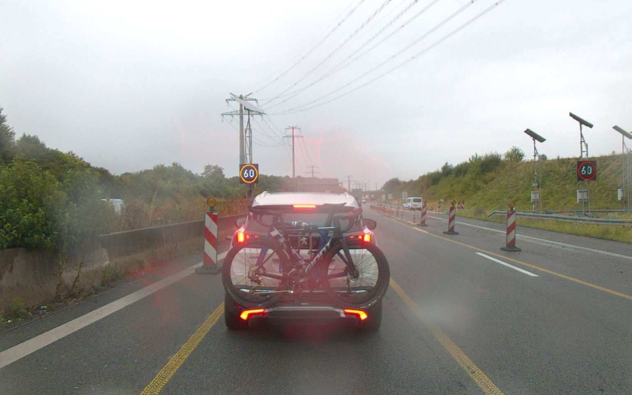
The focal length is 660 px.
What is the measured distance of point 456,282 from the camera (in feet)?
40.4

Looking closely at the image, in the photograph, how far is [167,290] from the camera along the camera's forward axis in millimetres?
11071

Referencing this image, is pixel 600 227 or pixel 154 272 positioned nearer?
pixel 154 272

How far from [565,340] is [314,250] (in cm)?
293

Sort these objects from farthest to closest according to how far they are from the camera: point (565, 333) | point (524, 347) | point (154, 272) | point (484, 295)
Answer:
point (154, 272) → point (484, 295) → point (565, 333) → point (524, 347)

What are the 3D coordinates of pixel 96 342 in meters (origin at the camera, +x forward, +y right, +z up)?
(7.06, -2.32, -1.46)

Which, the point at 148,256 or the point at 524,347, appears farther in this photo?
the point at 148,256

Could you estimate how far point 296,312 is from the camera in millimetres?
6340

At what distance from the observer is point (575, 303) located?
31.9ft

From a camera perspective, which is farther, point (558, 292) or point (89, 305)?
point (558, 292)

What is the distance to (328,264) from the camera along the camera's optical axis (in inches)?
258

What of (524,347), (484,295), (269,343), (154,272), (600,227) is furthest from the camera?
(600,227)

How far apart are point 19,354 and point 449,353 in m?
4.12

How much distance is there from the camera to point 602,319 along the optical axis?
8534 mm

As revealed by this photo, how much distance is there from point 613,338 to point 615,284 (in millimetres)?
5185

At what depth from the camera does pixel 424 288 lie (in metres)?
11.5

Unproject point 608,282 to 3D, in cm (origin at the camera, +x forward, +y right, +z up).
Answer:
(1248, 554, -153)

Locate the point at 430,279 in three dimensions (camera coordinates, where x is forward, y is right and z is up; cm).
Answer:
(1277, 221, -151)

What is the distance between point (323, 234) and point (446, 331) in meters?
2.12

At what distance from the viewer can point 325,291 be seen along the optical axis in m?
6.86

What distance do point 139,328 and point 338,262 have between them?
8.54ft

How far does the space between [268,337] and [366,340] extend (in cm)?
112

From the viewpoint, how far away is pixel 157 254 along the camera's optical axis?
48.1 feet
